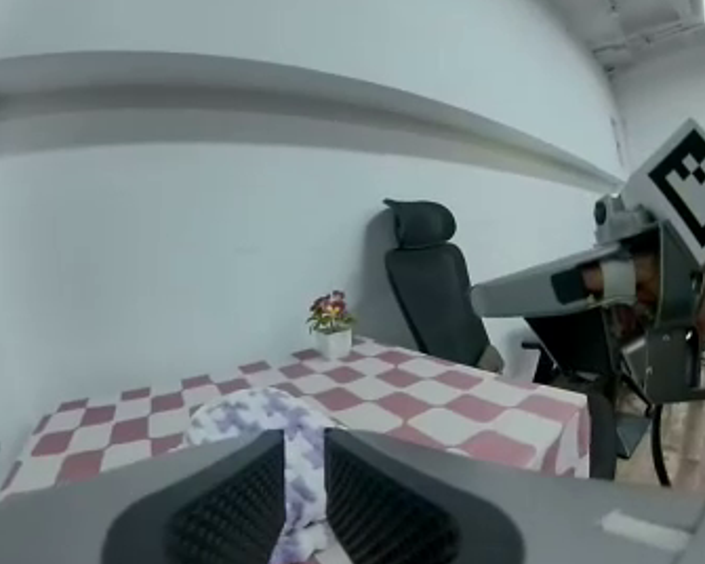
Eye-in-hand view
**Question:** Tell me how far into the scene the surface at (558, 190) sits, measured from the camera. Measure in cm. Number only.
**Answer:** 204.3

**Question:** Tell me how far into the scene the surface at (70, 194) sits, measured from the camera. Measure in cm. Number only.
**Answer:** 51.2

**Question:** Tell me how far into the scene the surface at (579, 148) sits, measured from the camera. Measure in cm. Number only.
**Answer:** 199.4

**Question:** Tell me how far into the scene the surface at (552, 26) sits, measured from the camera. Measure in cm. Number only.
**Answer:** 202.8

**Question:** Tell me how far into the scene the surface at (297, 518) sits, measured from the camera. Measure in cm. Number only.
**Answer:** 23.3

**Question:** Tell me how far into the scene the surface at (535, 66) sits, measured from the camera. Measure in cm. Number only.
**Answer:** 160.4

